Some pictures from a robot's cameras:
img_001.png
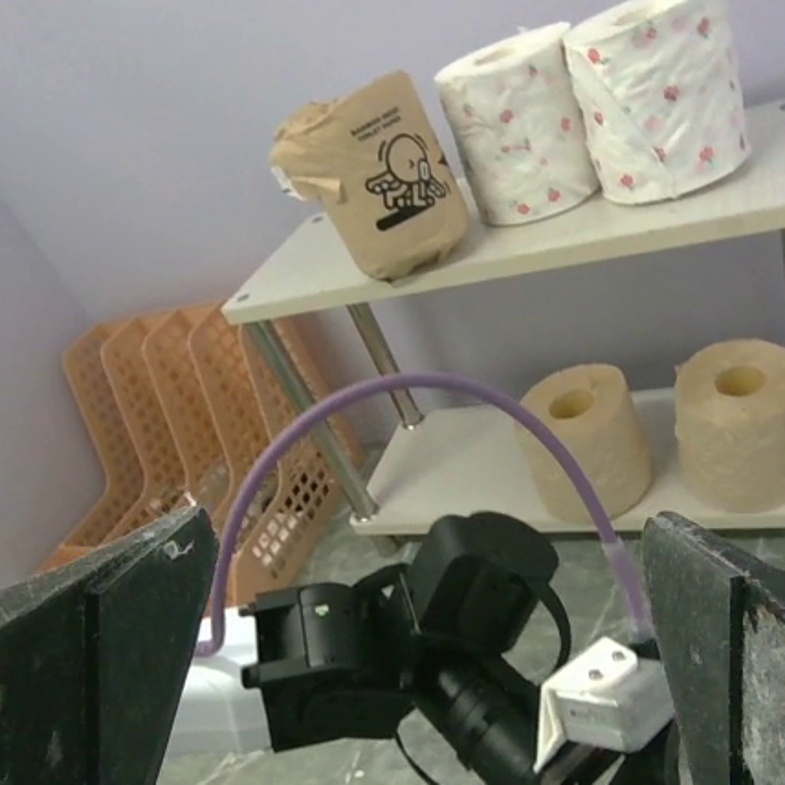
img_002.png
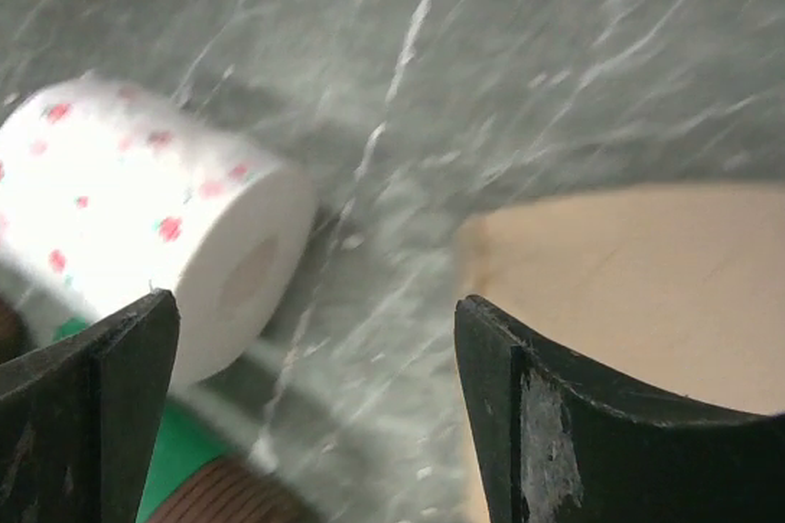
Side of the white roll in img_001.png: right.
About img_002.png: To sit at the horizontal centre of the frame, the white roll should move right.
